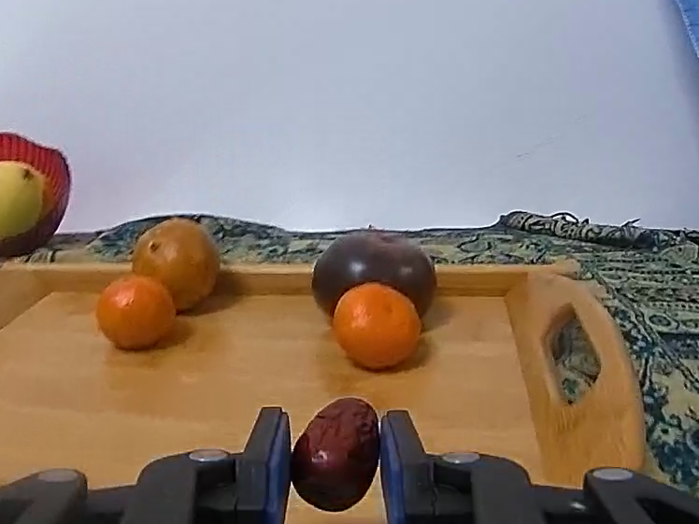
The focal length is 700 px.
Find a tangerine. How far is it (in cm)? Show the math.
Pixel: (378, 328)
Edge pixels: (344, 293), (407, 357)
Size in the image = sqrt((407 - 344)^2 + (357 - 293)^2) = 90 px
Actual size ≈ 4.2 cm
Distance from the camera = focal length * actual size / size in the image = 700 * 4.2 / 90 = 32.7 cm
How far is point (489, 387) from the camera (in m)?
0.302
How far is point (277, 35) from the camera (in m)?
0.754
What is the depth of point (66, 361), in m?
0.344
